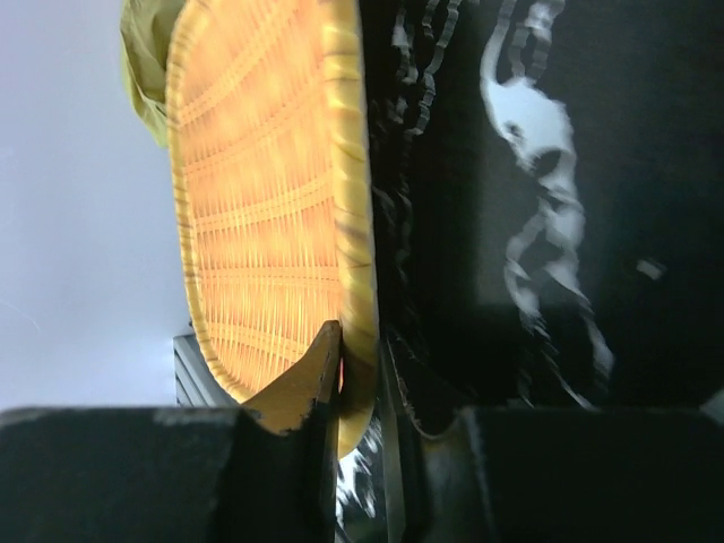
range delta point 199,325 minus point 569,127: 0.189 m.
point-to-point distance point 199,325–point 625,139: 0.260 m.
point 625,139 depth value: 0.086 m.
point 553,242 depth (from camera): 0.101 m.
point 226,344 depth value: 0.257 m.
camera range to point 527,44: 0.101 m.
